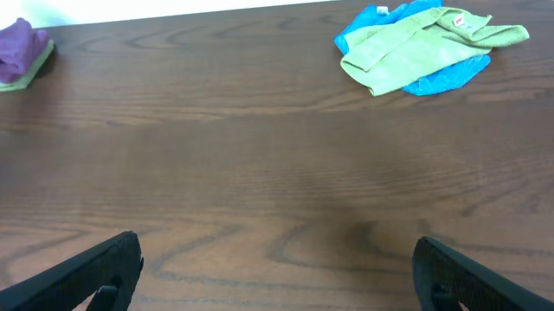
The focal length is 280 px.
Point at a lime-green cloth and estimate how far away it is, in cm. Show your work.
Position in the image: (404, 50)
Edge pixels: (344, 70), (487, 22)
Size in pixels = sqrt((487 - 344)^2 + (70 - 22)^2) = 151 px
Real size: about 25.8 cm
Distance from the camera = focal length * real size / size in pixels = 280 * 25.8 / 151 = 47.8 cm
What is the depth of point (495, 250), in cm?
29.4
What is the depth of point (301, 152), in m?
0.390
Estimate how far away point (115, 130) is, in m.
0.447
